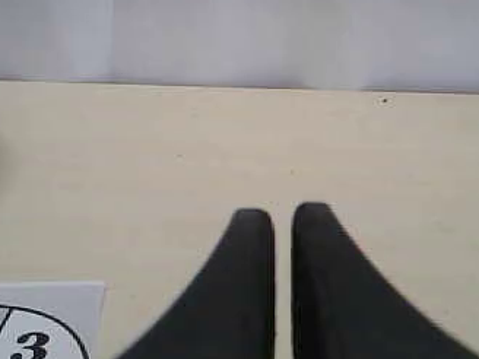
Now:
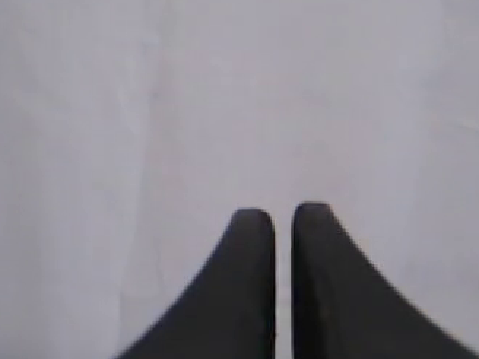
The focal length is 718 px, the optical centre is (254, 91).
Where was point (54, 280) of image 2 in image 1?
out of view
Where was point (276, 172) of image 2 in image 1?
out of view
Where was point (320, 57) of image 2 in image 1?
out of view
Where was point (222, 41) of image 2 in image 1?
out of view
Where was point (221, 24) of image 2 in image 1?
out of view
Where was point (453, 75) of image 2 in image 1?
out of view
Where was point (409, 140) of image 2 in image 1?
out of view
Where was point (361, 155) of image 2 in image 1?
out of view
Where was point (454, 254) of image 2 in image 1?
out of view
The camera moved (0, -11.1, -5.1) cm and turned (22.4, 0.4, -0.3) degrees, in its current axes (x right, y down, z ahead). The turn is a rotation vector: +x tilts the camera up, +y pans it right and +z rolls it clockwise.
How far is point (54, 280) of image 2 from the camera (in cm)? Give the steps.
Same point in image 1: out of view, so can't triangulate
Estimated depth ≈ 72.6 cm
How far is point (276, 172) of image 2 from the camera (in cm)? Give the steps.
Same point in image 1: out of view, so can't triangulate
Estimated depth ≈ 71.4 cm
